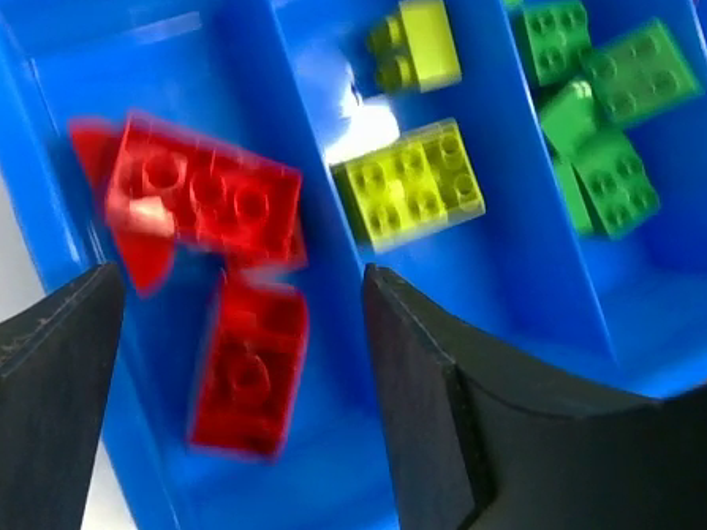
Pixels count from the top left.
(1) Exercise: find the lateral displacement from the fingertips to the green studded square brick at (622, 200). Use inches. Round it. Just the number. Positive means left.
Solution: -6
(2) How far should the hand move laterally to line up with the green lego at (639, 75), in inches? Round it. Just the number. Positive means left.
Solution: -6
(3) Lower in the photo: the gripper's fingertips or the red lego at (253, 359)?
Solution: the red lego at (253, 359)
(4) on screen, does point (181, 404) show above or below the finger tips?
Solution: below
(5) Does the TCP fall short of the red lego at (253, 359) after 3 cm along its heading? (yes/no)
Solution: no
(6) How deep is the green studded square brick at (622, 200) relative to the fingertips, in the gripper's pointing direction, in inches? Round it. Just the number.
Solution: 4
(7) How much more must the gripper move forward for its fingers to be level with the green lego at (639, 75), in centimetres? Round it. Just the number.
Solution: 11
